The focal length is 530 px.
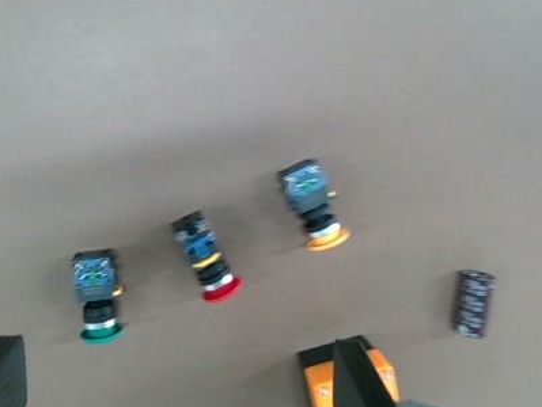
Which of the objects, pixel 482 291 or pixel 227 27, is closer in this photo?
pixel 227 27

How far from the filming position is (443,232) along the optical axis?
1.800 feet

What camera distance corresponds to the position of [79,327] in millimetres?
489

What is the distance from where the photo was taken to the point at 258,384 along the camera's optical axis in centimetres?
54.0

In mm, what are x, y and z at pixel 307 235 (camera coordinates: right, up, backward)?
(34, -30, -517)

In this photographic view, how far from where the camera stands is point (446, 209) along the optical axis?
0.54 metres

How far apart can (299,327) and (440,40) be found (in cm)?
31.1

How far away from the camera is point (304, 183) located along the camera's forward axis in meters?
0.48

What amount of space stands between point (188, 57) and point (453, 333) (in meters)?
0.39

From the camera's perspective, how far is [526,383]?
607 mm

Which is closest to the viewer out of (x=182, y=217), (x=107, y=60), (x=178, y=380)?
(x=107, y=60)

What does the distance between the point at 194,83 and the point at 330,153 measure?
5.70 inches

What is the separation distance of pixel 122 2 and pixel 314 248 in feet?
0.92

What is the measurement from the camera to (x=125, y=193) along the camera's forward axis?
47.2 cm

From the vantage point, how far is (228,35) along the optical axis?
46.2 centimetres

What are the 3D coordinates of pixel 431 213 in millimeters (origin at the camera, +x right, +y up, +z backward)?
(158, -9, -541)

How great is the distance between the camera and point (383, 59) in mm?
498

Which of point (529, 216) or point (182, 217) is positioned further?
point (529, 216)

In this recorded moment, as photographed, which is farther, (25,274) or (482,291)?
(482,291)

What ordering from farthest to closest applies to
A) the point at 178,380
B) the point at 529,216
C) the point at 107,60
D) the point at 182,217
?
the point at 529,216, the point at 178,380, the point at 182,217, the point at 107,60

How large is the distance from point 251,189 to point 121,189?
0.12 metres

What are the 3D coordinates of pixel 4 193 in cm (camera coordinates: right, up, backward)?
(-23.8, 0.9, -44.8)

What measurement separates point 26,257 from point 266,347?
247 mm
